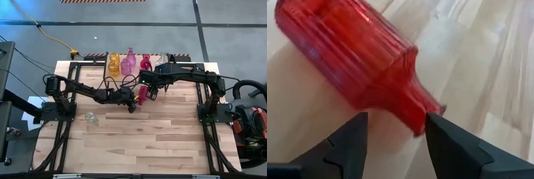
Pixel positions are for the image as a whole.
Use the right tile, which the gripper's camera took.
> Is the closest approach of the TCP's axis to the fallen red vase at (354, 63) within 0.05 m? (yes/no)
yes
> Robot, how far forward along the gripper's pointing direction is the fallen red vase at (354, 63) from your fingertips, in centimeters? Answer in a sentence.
For the fingertips to be even with the fallen red vase at (354, 63), the arm must advance 2.4 cm.
